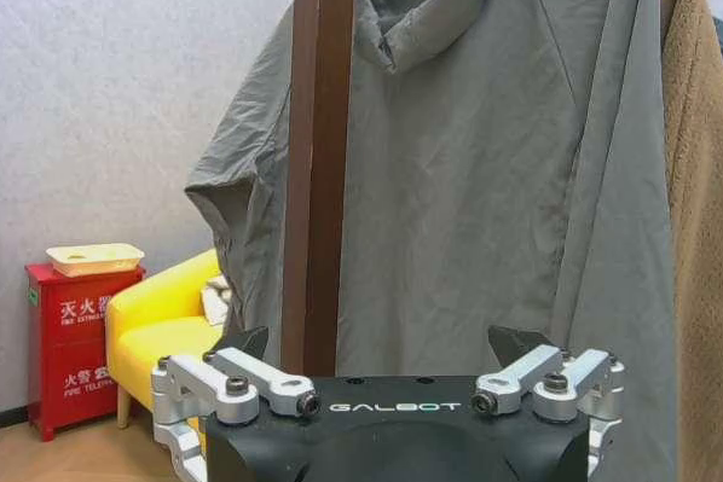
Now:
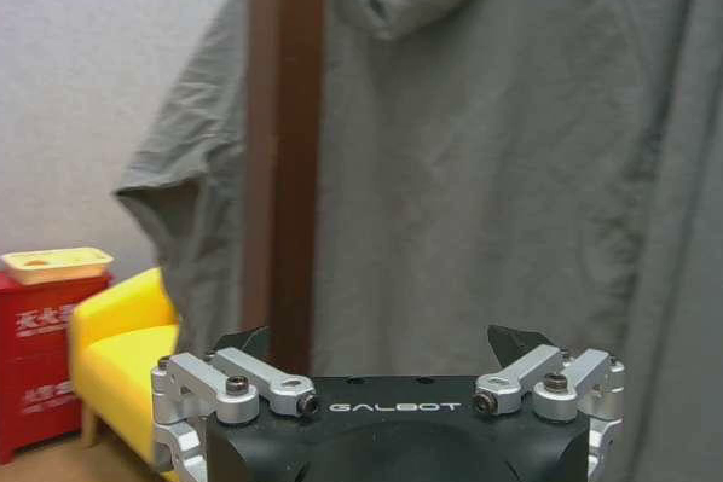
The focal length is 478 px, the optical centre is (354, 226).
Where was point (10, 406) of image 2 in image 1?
[52, 388]
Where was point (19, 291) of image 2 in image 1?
[62, 283]
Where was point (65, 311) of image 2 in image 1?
[103, 301]
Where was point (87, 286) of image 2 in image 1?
[122, 279]
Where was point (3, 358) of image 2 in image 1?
[47, 343]
